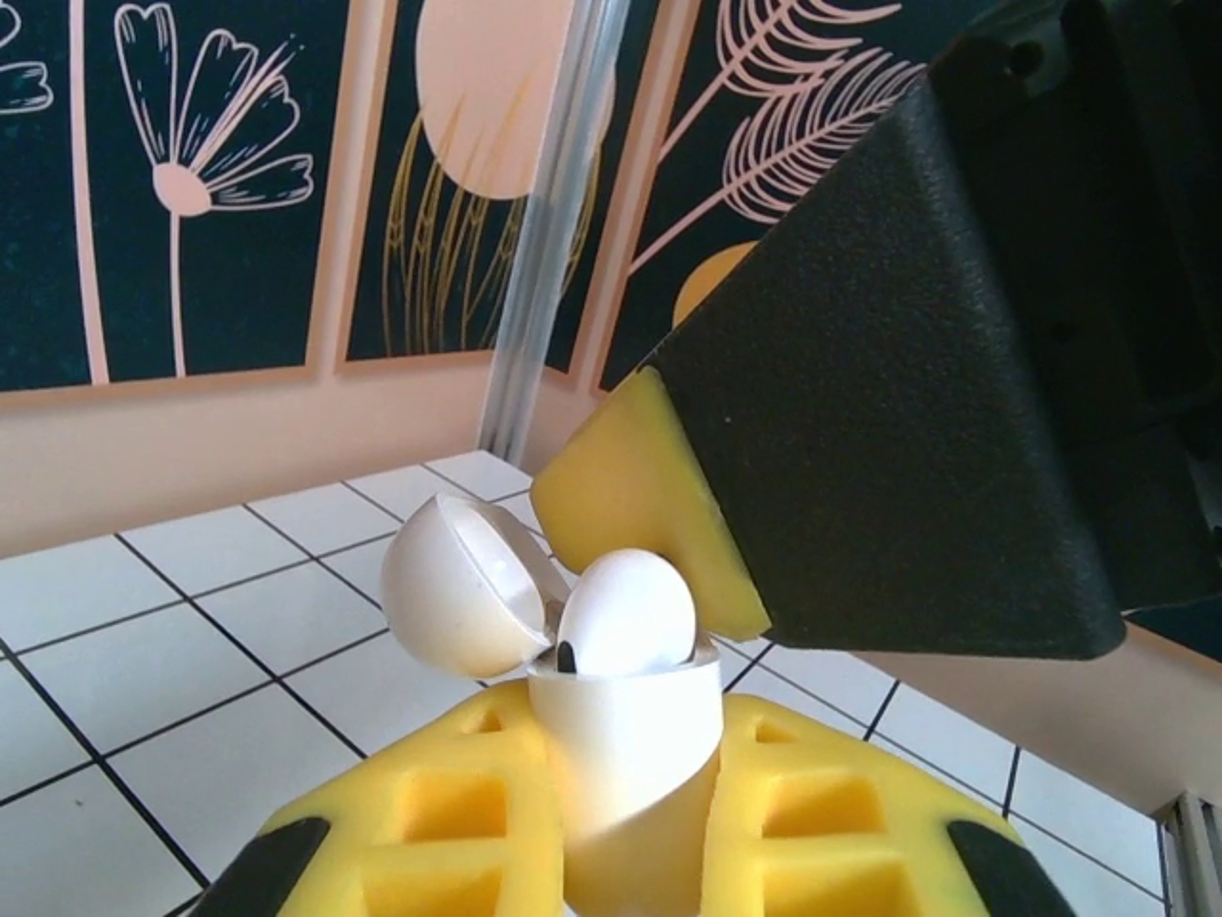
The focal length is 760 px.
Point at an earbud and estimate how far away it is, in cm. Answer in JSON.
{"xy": [623, 612], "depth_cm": 8.1}
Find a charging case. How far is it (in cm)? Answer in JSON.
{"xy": [623, 736], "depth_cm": 7.2}
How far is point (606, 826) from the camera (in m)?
0.072
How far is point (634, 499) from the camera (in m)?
0.088
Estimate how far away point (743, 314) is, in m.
0.074
